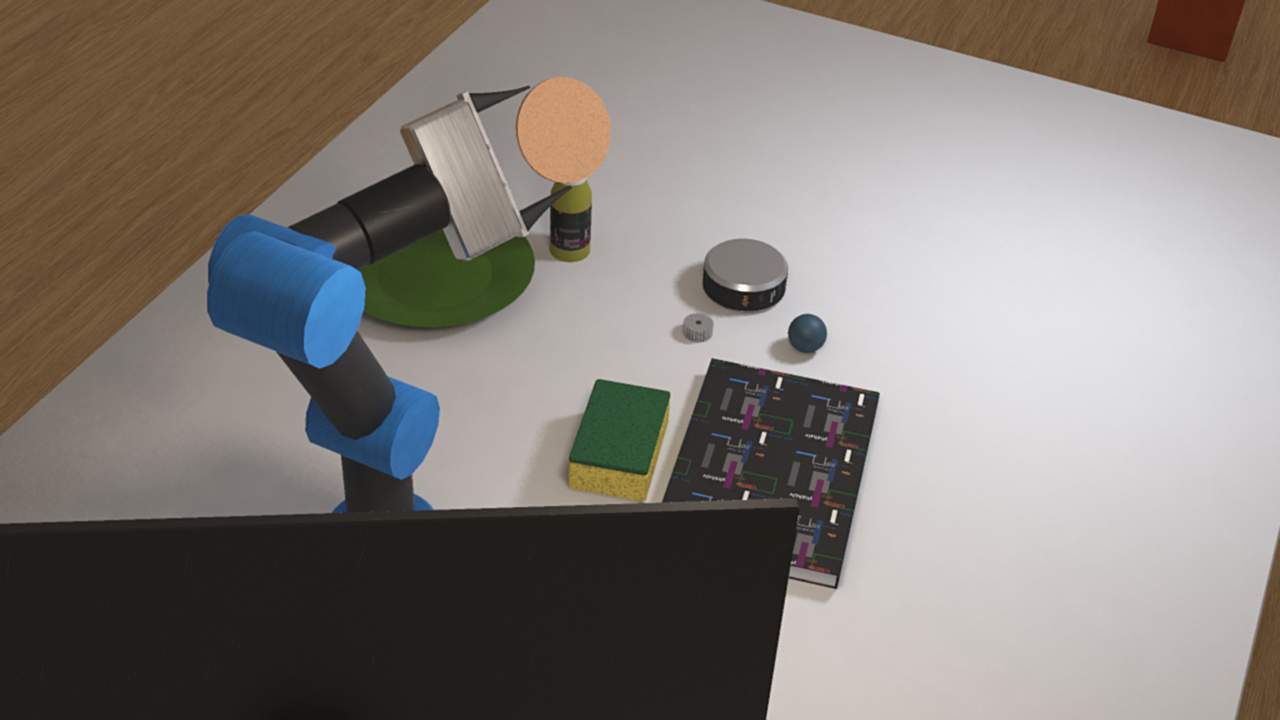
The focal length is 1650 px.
Checking: how far is the coaster near x=563, y=130 from my camera right now?
[1] 7.3 ft
[2] 4.7 ft
2
From this vantage point, how far off is the ball near x=807, y=333?
[1] 3.4 ft
[2] 12.5 ft
[3] 8.1 ft
[4] 5.2 ft
4
Estimate how far from the lens the gear near x=698, y=327 is.
[1] 8.0 ft
[2] 5.3 ft
[3] 3.5 ft
[4] 2.3 ft
2
Estimate depth: the can near x=745, y=275.
[1] 8.8 ft
[2] 2.0 ft
[3] 5.4 ft
[4] 3.3 ft
3
